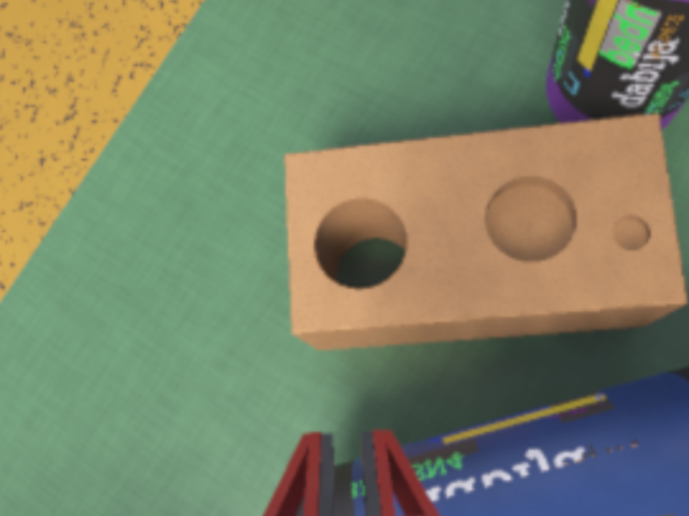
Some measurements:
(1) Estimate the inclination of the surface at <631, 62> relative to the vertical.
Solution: 0°.
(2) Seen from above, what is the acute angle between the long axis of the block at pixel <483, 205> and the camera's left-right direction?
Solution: 3°.
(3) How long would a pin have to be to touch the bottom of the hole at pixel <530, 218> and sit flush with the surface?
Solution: 0.7 centimetres.
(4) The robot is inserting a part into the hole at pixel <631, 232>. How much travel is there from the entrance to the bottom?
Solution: 0.3 centimetres.
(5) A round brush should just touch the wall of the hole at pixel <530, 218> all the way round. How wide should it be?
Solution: 2.4 centimetres.
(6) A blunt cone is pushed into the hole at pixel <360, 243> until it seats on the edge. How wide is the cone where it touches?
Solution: 2.6 centimetres.
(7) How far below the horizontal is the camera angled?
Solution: 73°.
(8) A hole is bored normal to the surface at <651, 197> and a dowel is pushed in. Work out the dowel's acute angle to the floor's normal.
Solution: 0°.
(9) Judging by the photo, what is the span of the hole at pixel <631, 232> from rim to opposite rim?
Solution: 0.9 centimetres.
